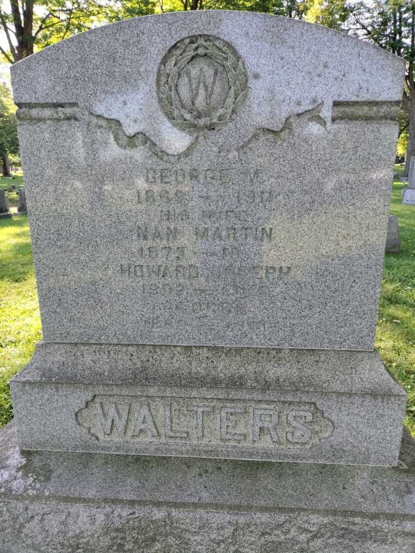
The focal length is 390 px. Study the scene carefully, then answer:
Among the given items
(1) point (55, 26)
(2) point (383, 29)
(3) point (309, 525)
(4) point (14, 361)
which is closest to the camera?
(3) point (309, 525)

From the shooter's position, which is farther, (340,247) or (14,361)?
(14,361)

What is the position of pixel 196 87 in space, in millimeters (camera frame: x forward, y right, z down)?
(1849, -50, -903)

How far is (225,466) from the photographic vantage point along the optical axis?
2.16 m

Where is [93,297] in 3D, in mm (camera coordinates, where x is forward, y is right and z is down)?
(2174, -641, 120)

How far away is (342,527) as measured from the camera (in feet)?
6.17

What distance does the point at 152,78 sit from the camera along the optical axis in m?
1.83

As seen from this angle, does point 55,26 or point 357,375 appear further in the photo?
point 55,26

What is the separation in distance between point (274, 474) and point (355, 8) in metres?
29.6

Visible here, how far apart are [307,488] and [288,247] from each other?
1.25m

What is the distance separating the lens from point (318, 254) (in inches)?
79.1

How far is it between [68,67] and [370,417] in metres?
2.35

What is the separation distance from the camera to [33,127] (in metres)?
1.94

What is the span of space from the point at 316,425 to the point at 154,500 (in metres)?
0.94

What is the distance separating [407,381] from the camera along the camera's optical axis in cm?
352

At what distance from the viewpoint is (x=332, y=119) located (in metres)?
1.82

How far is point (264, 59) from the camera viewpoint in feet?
5.78

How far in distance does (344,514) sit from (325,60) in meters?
2.15

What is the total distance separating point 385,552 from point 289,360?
0.98m

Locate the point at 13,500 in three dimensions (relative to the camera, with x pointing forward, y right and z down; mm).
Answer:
(2004, -1006, 1160)

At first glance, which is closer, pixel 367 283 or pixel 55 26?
pixel 367 283

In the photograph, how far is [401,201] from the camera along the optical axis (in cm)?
1609

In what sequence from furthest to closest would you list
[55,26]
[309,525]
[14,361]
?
[55,26] → [14,361] → [309,525]
